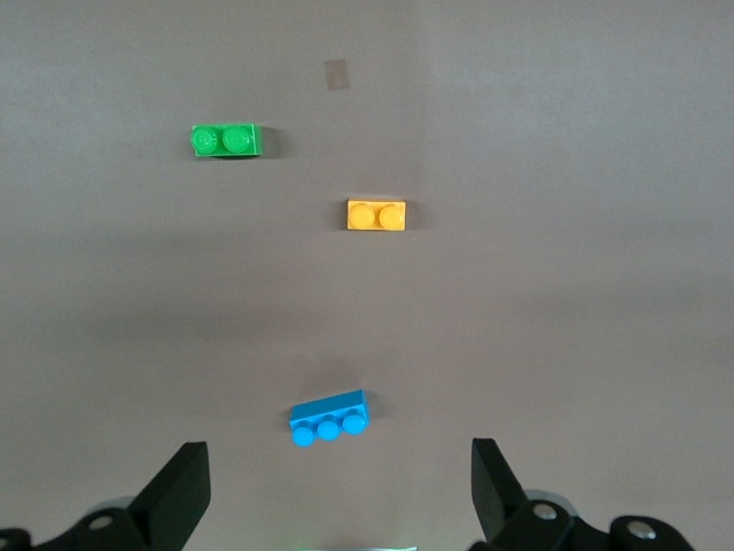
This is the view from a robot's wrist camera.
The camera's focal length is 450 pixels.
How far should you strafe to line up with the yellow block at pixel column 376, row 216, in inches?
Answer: right by 0.6 inches
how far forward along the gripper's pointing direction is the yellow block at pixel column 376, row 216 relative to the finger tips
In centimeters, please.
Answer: 34.7 centimeters
